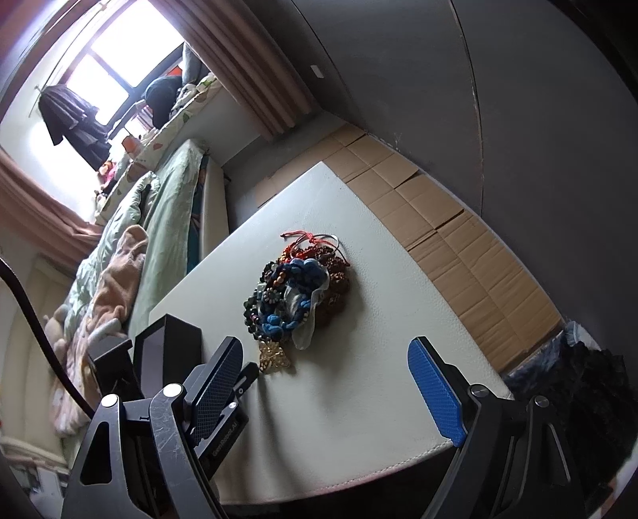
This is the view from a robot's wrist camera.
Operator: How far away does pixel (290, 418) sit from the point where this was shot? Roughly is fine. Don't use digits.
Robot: nineteen centimetres
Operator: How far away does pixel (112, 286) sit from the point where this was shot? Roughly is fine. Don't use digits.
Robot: forty-seven centimetres
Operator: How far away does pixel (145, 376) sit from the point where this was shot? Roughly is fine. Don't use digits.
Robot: twenty-six centimetres
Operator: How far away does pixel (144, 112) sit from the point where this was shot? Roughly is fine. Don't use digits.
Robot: one hundred forty-five centimetres
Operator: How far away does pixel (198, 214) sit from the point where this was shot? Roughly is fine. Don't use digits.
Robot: eighty-nine centimetres
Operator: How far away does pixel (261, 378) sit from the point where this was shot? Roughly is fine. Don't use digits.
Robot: twenty-two centimetres
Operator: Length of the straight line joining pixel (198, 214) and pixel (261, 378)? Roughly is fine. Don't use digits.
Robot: eighty-eight centimetres
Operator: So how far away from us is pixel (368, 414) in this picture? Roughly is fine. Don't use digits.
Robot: sixteen centimetres
